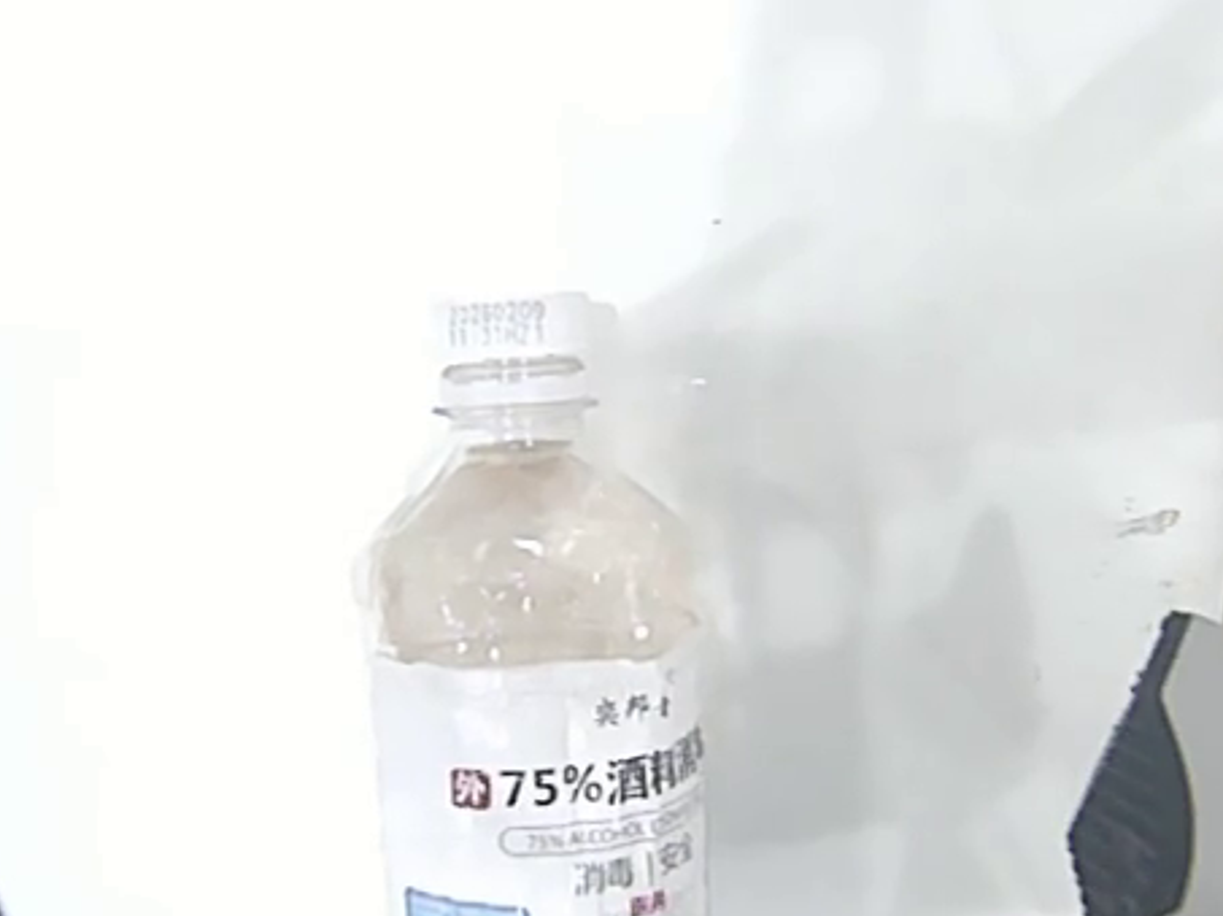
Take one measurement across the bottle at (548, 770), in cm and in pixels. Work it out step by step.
Physical size ≈ 5.6 cm
Endpoints: (378, 777), (699, 764)
Size in the image = sqrt((699 - 378)^2 + (777 - 764)^2) = 321 px
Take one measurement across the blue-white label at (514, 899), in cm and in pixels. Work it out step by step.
Physical size ≈ 5.5 cm
Endpoints: (393, 903), (706, 893)
Size in the image = sqrt((706 - 393)^2 + (903 - 893)^2) = 313 px
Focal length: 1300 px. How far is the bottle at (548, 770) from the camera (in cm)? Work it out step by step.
Distance = focal length * physical size / size in the image = 1300 * 5.6 / 321 = 22.7 cm
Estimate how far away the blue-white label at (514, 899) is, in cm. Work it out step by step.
Distance = focal length * physical size / size in the image = 1300 * 5.5 / 313 = 22.8 cm
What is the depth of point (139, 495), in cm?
28.5
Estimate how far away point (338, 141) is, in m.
0.27
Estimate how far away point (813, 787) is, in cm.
29.1
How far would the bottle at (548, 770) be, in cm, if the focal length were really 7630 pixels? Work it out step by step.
Distance = focal length * physical size / size in the image = 7630 * 5.6 / 321 = 133.1 cm
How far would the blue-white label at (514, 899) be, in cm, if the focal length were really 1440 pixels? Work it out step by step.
Distance = focal length * physical size / size in the image = 1440 * 5.5 / 313 = 25.3 cm
